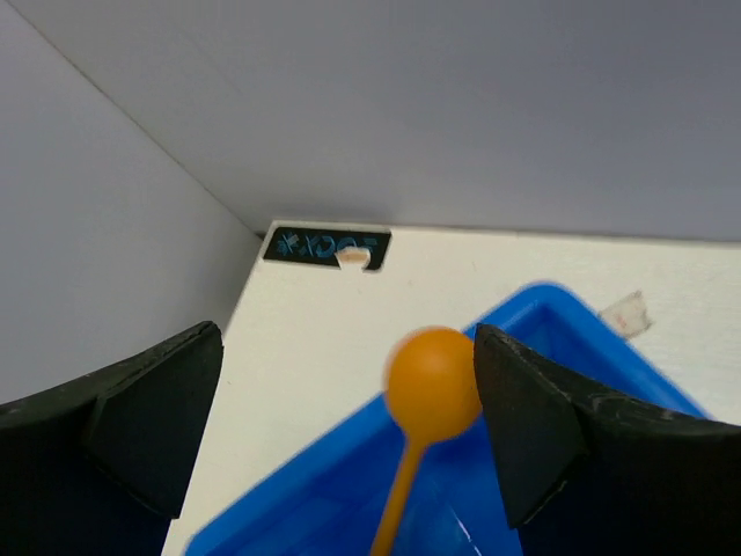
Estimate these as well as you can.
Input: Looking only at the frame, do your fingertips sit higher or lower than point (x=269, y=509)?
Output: higher
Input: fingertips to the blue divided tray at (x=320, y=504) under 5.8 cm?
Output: no
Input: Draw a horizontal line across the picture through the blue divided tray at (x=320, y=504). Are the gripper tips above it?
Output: yes
